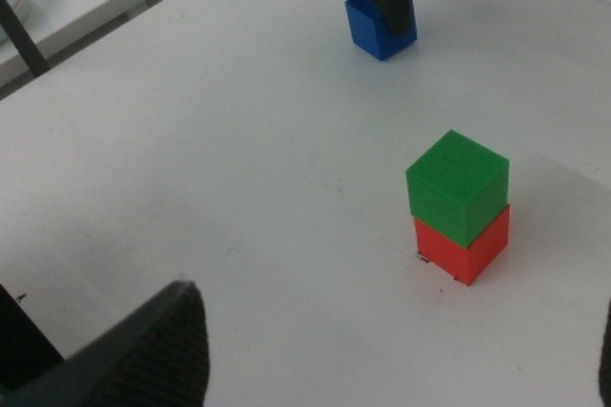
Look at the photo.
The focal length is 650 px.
Q1. Need depth of the green cube at (458, 177) from the camera.
A1. roughly 0.430 meters

Q2. Horizontally speaking, is the green cube at (458, 177) right of the tool tip? True or false?
A2. true

